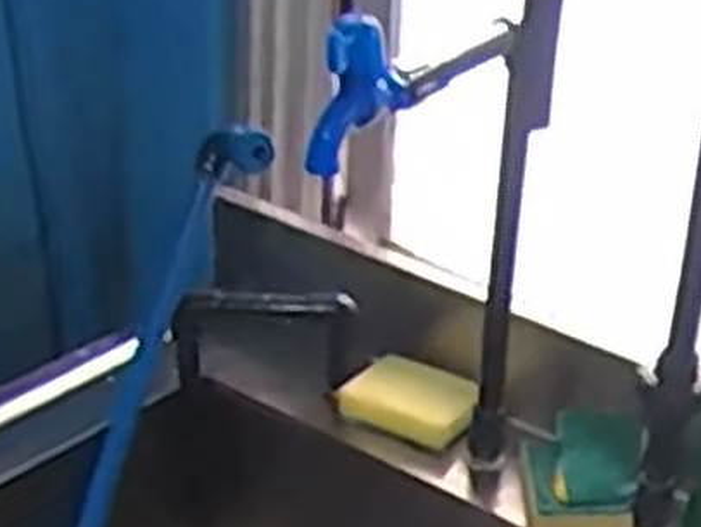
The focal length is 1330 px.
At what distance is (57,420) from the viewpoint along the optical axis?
1.058 metres

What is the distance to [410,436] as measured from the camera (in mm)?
1054

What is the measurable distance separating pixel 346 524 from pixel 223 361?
0.217 m

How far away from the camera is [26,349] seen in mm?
1268

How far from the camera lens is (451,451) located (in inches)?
41.11

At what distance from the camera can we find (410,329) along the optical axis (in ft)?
3.633

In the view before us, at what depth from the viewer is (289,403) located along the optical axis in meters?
1.121

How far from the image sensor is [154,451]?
1109 mm

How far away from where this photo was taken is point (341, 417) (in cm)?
107.1

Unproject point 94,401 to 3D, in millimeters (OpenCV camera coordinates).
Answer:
(-201, 111, 1077)

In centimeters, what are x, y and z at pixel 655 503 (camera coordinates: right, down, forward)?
(22.4, 17.6, 95.1)

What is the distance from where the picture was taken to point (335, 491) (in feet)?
3.863

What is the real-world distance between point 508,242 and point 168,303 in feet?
0.984

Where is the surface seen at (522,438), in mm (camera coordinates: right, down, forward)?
(132, 134, 1010)
